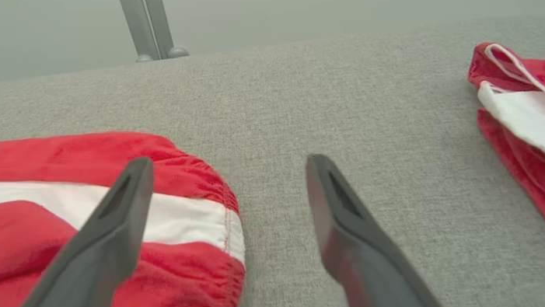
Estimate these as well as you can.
> Check: the point at [198, 169] nearer than 46cm to camera?
A: Yes
B: No
A
> Which one is less deep in the scene, the point at [388, 132] or the point at [16, 202]?
A: the point at [388, 132]
B: the point at [16, 202]
B
> Depth to the point at [253, 11], please.
A: 112.8cm
B: 69.1cm
C: 184.1cm
D: 42.4cm
B
> Is the point at [191, 123] nearer to the camera than the point at [479, 37], or the other way round?
A: the point at [191, 123]
B: the point at [479, 37]
A
> Compute the depth of the point at [148, 118] in camera coordinates.
A: 29.0cm
B: 109.5cm
C: 56.4cm
D: 212.9cm
A
> Could you tell me how far apart the point at [479, 37] and the point at [148, 118] really are?
A: 30.4cm
B: 20.6cm
C: 13.9cm
A
